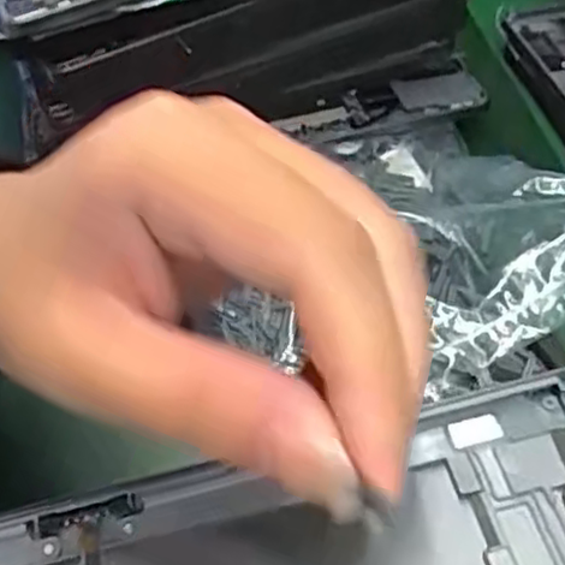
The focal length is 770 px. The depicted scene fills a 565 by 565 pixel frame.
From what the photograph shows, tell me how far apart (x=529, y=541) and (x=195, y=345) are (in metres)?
0.090

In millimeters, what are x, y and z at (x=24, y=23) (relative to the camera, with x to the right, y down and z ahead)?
(-110, -111, 318)

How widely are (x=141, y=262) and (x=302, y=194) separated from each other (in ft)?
0.111

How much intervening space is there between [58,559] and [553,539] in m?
0.111

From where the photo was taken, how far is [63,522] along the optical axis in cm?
18.7

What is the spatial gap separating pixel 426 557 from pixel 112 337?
8.6cm

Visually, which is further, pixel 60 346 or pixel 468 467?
pixel 468 467

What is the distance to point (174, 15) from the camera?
0.334 metres

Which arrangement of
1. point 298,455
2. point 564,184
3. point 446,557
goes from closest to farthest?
point 298,455 → point 446,557 → point 564,184

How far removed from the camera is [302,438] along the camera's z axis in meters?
0.124

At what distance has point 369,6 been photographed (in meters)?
0.427

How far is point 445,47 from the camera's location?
0.450 meters

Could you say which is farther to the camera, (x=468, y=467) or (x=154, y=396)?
(x=468, y=467)

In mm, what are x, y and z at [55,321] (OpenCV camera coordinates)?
(-43, 7, 145)

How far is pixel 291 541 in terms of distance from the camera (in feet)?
0.599

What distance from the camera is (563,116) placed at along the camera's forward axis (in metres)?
0.472

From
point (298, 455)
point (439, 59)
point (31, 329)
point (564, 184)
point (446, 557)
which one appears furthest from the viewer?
point (439, 59)

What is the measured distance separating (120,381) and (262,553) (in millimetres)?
64

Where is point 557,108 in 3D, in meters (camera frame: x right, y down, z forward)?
(0.166, -0.106, 0.475)

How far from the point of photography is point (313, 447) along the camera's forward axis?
0.124 meters

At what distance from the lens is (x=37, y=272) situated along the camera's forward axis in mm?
146

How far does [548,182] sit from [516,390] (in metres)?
0.234

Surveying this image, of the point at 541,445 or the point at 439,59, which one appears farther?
the point at 439,59
